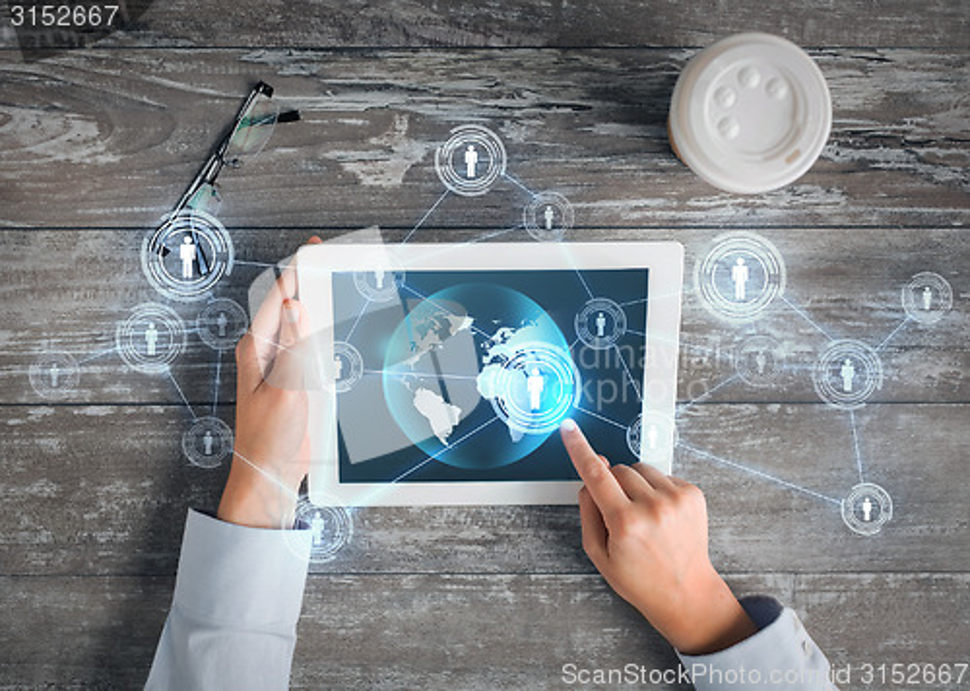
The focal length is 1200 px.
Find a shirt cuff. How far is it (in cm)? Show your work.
Position in the image: (241, 573)
Edges: (179, 565), (305, 583)
Apparent size = √((305 − 179)² + (583 − 565)²) = 127 px
True size ≈ 7.9 cm
Depth = focal length × true size ÷ apparent size = 1200 × 7.9 ÷ 127 = 74.6 cm
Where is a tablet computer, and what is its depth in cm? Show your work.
Position in the image: (487, 367)
Edges: (309, 394), (678, 336)
Apparent size = √((678 − 309)² + (394 − 336)²) = 374 px
True size ≈ 23.6 cm
Depth = focal length × true size ÷ apparent size = 1200 × 23.6 ÷ 374 = 75.7 cm
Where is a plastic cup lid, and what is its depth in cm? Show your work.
Position in the image: (749, 113)
Edges: (681, 158), (817, 68)
Apparent size = √((817 − 681)² + (158 − 68)²) = 163 px
True size ≈ 9.6 cm
Depth = focal length × true size ÷ apparent size = 1200 × 9.6 ÷ 163 = 70.7 cm
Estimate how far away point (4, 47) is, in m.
0.747
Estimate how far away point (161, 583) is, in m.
0.779
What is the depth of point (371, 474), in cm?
76.4
